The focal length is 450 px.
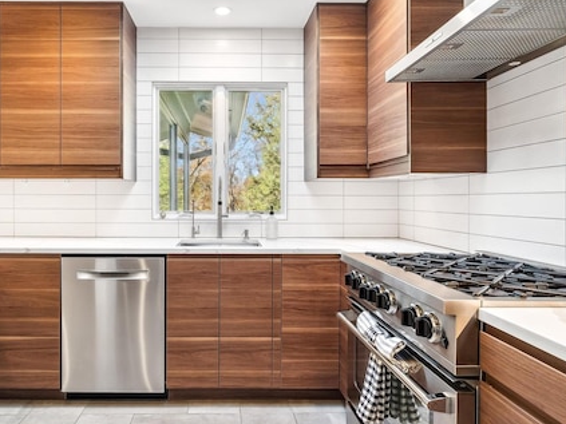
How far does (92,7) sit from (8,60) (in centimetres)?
61

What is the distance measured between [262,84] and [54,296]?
1930 mm

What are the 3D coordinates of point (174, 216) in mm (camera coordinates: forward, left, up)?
(3086, 772, -27)

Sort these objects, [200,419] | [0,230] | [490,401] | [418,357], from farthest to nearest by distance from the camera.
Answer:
[0,230]
[200,419]
[418,357]
[490,401]

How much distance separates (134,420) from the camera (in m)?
2.25

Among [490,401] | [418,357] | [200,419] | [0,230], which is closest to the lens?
[490,401]

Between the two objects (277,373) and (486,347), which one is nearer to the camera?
(486,347)

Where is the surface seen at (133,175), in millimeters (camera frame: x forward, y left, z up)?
(2943, 1028, 247)

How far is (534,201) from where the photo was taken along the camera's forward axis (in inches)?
78.3

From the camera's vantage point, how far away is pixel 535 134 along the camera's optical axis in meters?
1.96

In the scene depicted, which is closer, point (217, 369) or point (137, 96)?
point (217, 369)

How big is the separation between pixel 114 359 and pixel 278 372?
0.91 metres

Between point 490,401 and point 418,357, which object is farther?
point 418,357

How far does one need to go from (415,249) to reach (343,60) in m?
1.21

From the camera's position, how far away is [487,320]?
1170mm

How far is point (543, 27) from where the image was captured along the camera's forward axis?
5.11 feet

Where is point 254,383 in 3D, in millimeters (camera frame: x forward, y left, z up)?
(2499, 164, -945)

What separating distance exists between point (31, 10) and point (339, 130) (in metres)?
2.01

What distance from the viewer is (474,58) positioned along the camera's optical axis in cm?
188

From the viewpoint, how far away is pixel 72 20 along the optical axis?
254 centimetres

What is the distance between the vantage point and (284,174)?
3178mm

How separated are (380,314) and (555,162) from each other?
912 millimetres

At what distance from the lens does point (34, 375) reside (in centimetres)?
234
